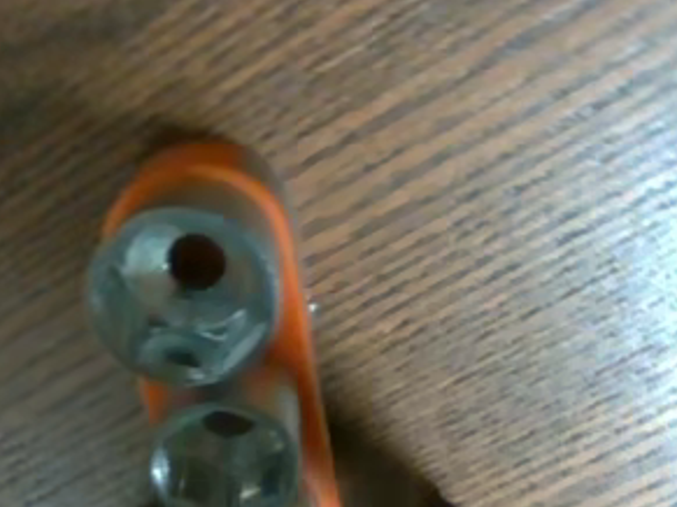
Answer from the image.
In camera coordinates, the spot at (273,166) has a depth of 8 centimetres.
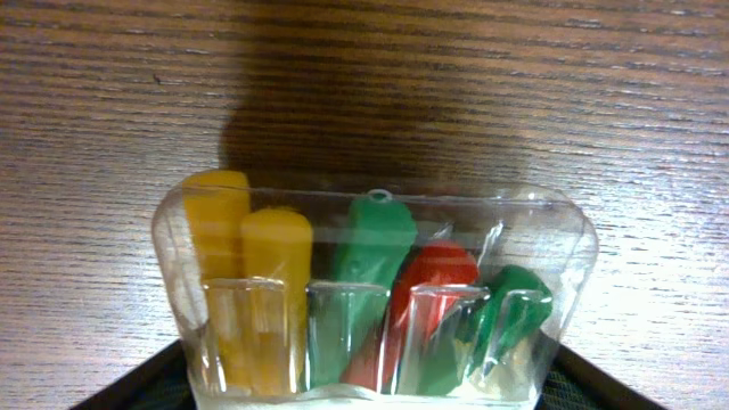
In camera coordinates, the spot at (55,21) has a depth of 6 centimetres.
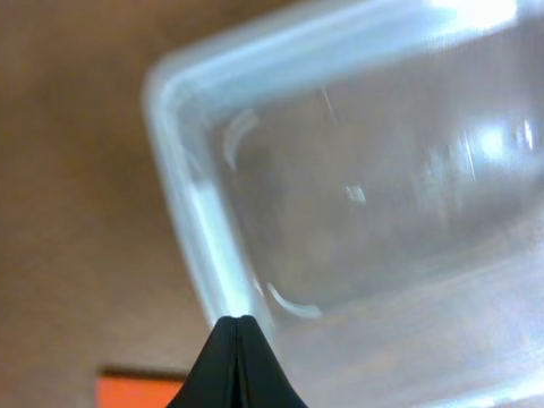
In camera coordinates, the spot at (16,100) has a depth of 25 centimetres.
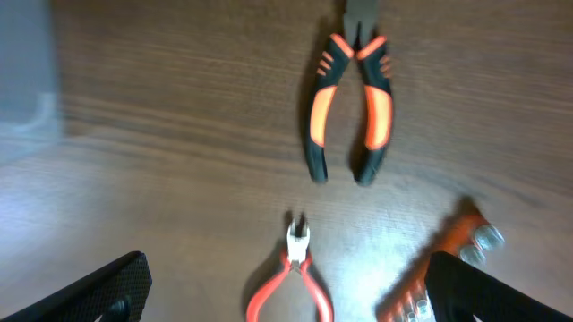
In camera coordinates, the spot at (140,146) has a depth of 21 centimetres.
